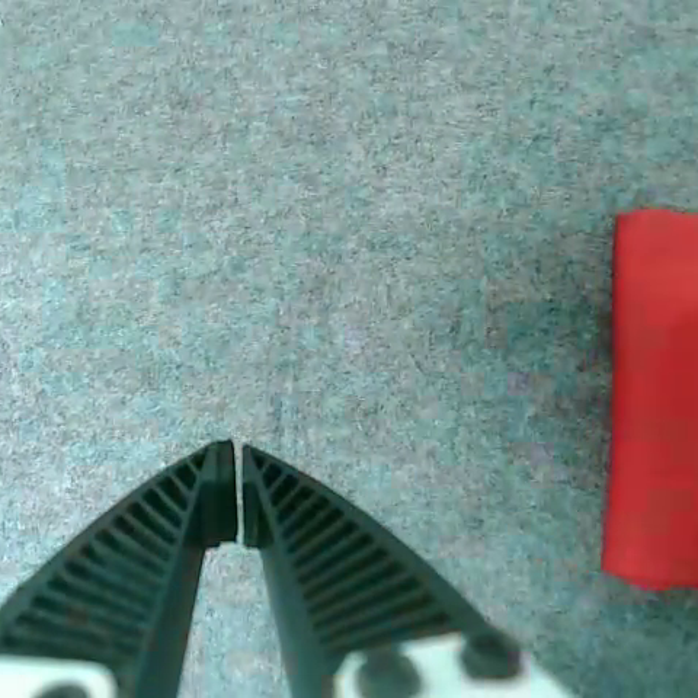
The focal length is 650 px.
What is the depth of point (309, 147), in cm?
32.8
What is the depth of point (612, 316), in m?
0.284
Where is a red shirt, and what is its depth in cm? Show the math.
Location: (674, 407)
Edges: (671, 211), (671, 588)
Size in pixels = 588 - 211 = 377 px
Actual size ≈ 15.0 cm
Distance = focal length × actual size / size in pixels = 650 × 15.0 / 377 = 25.9 cm
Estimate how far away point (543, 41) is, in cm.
31.3
